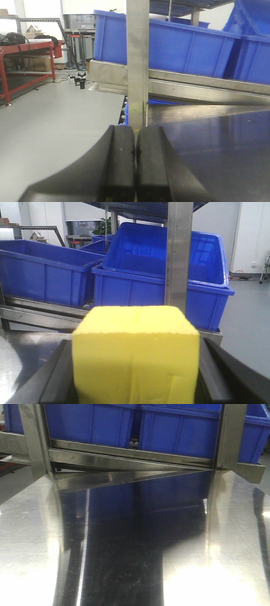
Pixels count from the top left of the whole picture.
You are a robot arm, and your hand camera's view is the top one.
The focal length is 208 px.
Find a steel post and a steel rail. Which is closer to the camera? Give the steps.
Steel post: pixel (138, 63), depth ≈ 60.8 cm
Steel rail: pixel (189, 81), depth ≈ 67.5 cm
Depths: 60.8 < 67.5
Closer to the camera: steel post
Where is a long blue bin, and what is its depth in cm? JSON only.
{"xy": [189, 46], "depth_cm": 68.0}
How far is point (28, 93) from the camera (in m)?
2.875
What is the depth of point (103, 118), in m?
2.036
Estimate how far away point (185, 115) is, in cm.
56.3
